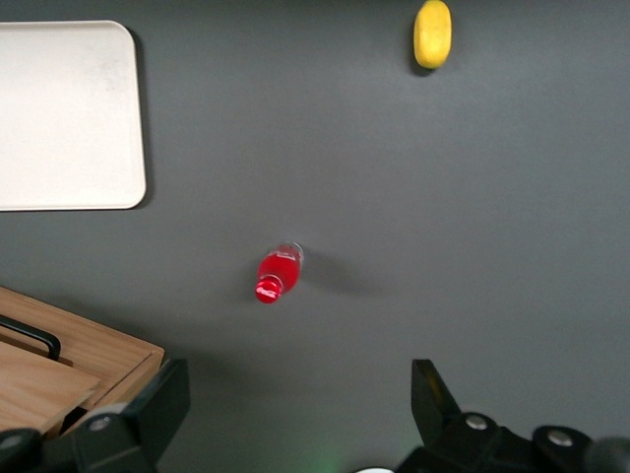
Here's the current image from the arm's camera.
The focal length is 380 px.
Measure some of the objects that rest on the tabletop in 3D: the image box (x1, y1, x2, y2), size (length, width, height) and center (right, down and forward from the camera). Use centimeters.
red bottle: [255, 242, 303, 304]; [4.7, 4.0, 18.7]; [-4.3, 3.6, 50.9] cm

